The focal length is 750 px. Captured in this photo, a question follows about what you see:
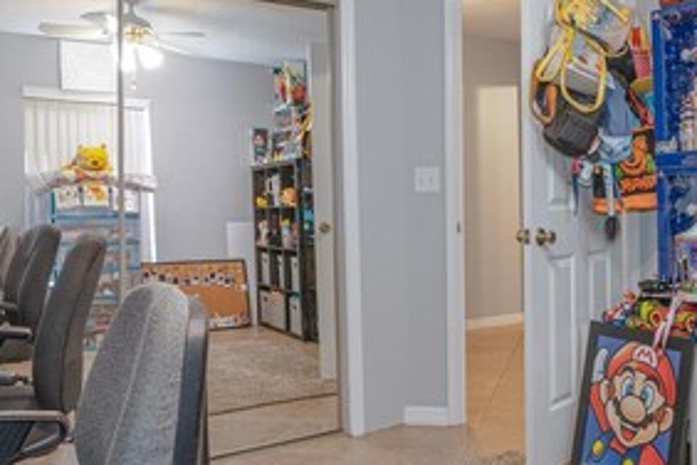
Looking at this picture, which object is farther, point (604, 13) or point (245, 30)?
point (245, 30)

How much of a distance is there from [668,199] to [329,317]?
1.66 metres

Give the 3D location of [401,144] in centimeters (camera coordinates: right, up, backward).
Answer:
(27, 42, -359)

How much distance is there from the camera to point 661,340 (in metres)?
2.53

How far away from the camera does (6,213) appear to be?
10.0ft

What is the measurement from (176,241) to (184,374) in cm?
238

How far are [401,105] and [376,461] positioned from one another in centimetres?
159

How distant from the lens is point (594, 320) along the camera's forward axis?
9.68ft

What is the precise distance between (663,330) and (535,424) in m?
0.59

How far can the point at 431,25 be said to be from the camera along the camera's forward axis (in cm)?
352

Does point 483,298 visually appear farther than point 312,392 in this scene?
Yes

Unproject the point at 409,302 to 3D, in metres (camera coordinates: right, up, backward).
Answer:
(0.31, -0.33, -3.64)

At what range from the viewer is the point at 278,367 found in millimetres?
3760

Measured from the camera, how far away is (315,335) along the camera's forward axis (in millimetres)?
3715

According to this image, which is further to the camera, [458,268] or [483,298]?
[483,298]

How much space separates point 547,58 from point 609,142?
467mm

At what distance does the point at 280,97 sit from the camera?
3.53 metres

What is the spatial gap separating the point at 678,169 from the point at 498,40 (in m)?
3.37

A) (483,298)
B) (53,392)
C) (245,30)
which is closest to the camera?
(53,392)

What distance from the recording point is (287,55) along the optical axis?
3510 mm

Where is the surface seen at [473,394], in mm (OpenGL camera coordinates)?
(690, -865, -4098)

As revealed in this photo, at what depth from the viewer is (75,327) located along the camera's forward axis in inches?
89.0

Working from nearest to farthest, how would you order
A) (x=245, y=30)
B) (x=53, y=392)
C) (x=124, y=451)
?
1. (x=124, y=451)
2. (x=53, y=392)
3. (x=245, y=30)
